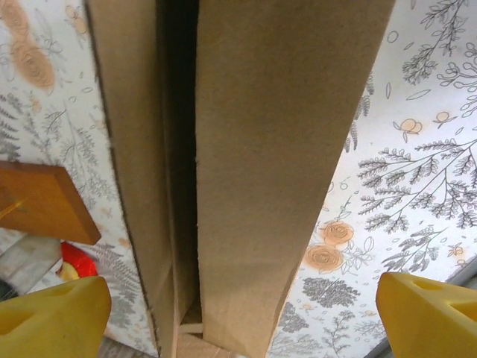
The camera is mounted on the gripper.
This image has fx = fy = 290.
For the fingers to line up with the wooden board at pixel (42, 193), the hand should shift 0.25 metres left.
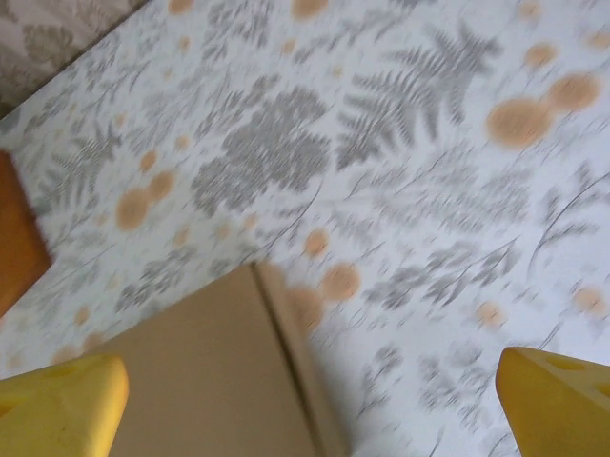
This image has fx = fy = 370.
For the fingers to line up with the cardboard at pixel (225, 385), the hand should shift 0.06 metres left.
